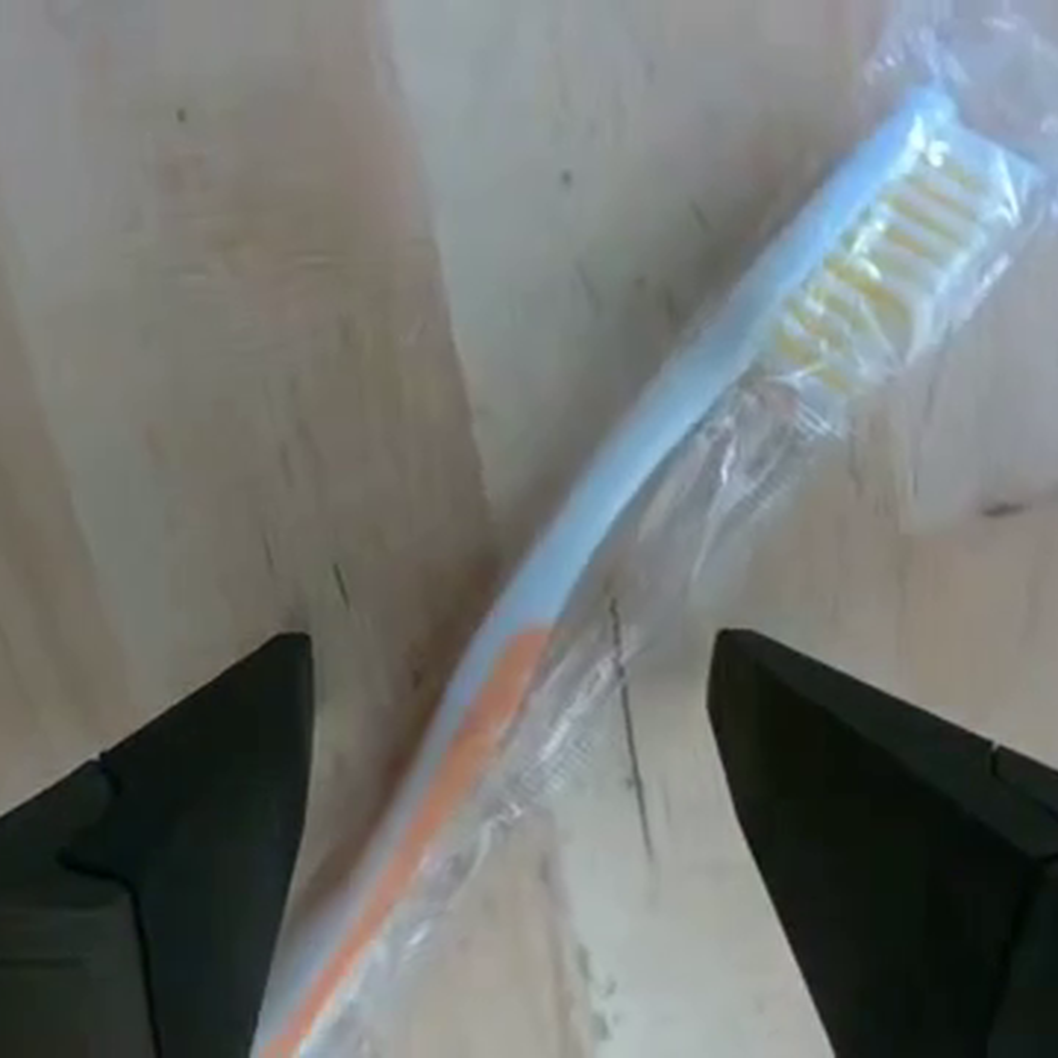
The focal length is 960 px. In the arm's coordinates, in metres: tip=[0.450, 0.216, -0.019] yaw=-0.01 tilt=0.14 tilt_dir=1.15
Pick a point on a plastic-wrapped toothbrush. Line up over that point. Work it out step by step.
Plastic-wrapped toothbrush: pixel (686, 468)
Spot straight below the gripper: (532, 683)
Error right in the image ~ 0.015 m
Error up in the image ~ 0.025 m
Image right, in the arm's axes = (cos(yaw), sin(yaw)) = (cos(-0.01), sin(-0.01)) = (1.000, -0.010)
Image up, in the arm's axes = (-sin(yaw), cos(yaw)) = (0.010, 1.000)
Move = error right * image right + error up * image up = 0.015 * (1.000, -0.010) + 0.025 * (0.010, 1.000) = (0.015, 0.025) m
New position = tip + move = (0.450, 0.216) + (0.015, 0.025) = (0.465, 0.241) m
Length of the move = sqrt(0.015**2 + 0.025**2) = 0.029 m
Lined up to begin with (within 0.02 m)? 0.029 >= 0.02, so no
